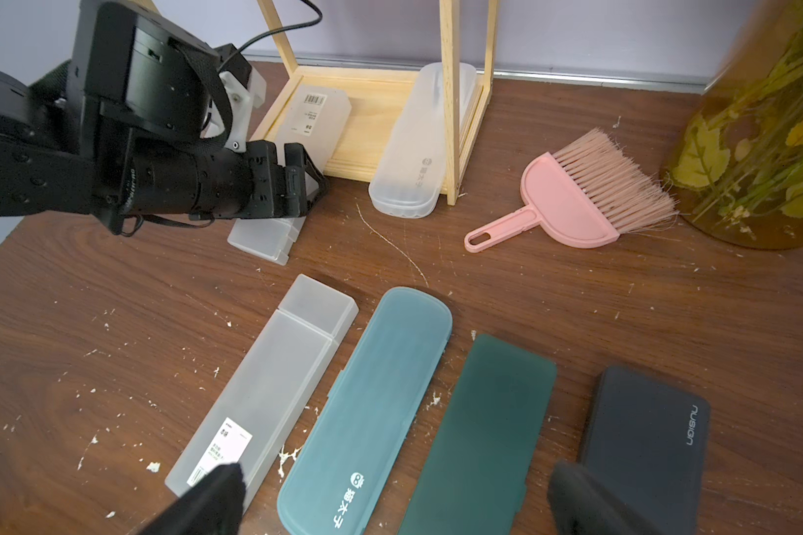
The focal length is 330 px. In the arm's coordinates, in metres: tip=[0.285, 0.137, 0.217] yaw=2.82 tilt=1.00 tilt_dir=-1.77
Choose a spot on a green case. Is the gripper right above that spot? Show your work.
Green case: pixel (468, 496)
Going straight down, the gripper lands at: (430, 495)
Gap right in the picture ≈ 0.028 m
Gap up in the picture ≈ 0.000 m
Picture right, in the arm's axes = (cos(yaw), sin(yaw)) = (cos(2.82), sin(2.82)) = (-0.949, 0.316)
Picture up, in the arm's axes = (-sin(yaw), cos(yaw)) = (-0.316, -0.949)
Move = gap right · picture right + gap up · picture up = 0.028 · (-0.949, 0.316) + 0.000 · (-0.316, -0.949) = (-0.027, 0.009) m
New position = tip + move = (0.285, 0.137) + (-0.027, 0.009) = (0.258, 0.146) m
Distance to move = √((-0.027)² + 0.009²) = 0.028 m
Lined up (within 0.02 m)? 0.028 ≥ 0.02, so no
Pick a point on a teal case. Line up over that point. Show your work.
Teal case: pixel (334, 484)
Going straight down, the gripper lands at: (430, 495)
Gap right in the picture ≈ -0.078 m
Gap up in the picture ≈ 0.007 m
Picture right, in the arm's axes = (cos(yaw), sin(yaw)) = (cos(2.82), sin(2.82)) = (-0.949, 0.316)
Picture up, in the arm's axes = (-sin(yaw), cos(yaw)) = (-0.316, -0.949)
Move = gap right · picture right + gap up · picture up = -0.078 · (-0.949, 0.316) + 0.007 · (-0.316, -0.949) = (0.072, -0.031) m
New position = tip + move = (0.285, 0.137) + (0.072, -0.031) = (0.357, 0.106) m
Distance to move = √(0.072² + (-0.031)²) = 0.078 m
Lined up already (within 0.02 m)? 0.078 ≥ 0.02, so no
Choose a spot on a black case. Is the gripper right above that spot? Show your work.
Black case: pixel (642, 451)
Going straight down, the gripper lands at: (430, 495)
Gap right in the picture ≈ 0.152 m
Gap up in the picture ≈ 0.027 m
Picture right, in the arm's axes = (cos(yaw), sin(yaw)) = (cos(2.82), sin(2.82)) = (-0.949, 0.316)
Picture up, in the arm's axes = (-sin(yaw), cos(yaw)) = (-0.316, -0.949)
Move = gap right · picture right + gap up · picture up = 0.152 · (-0.949, 0.316) + 0.027 · (-0.316, -0.949) = (-0.153, 0.022) m
New position = tip + move = (0.285, 0.137) + (-0.153, 0.022) = (0.132, 0.159) m
Distance to move = √((-0.153)² + 0.022²) = 0.155 m
Lined up (within 0.02 m)? 0.155 ≥ 0.02, so no
